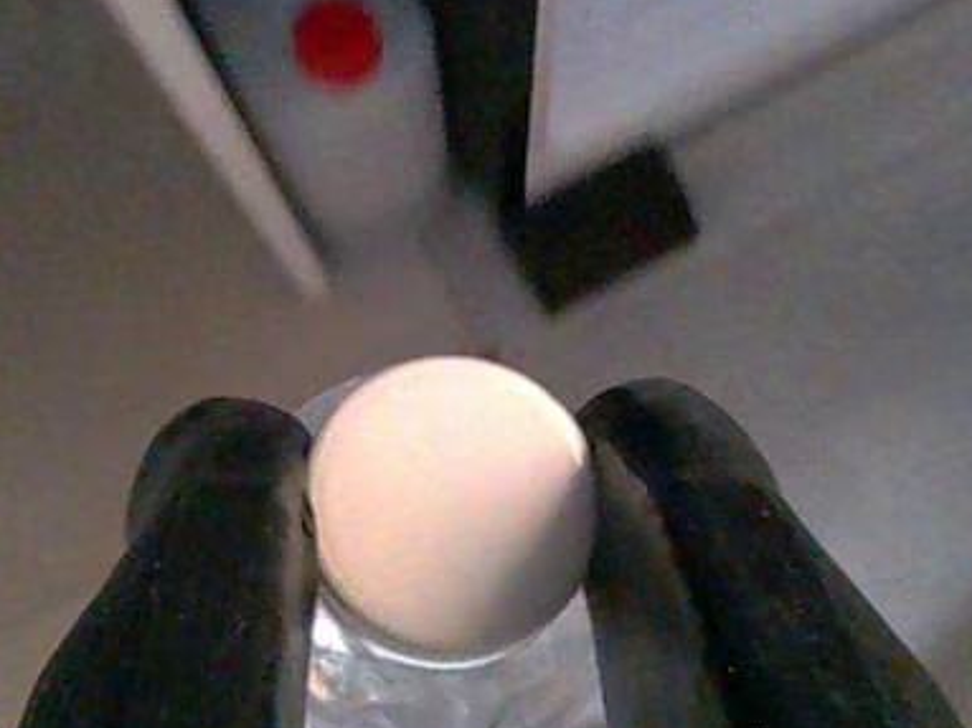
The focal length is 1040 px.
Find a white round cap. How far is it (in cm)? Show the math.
Pixel: (450, 485)
Edges: (451, 358), (451, 658)
Size in the image = 658 − 358 = 300 px
True size ≈ 2.7 cm
Distance = focal length × true size / size in the image = 1040 × 2.7 / 300 = 9.4 cm
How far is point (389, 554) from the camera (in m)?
0.086
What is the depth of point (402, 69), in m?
0.484
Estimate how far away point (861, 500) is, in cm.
63.0
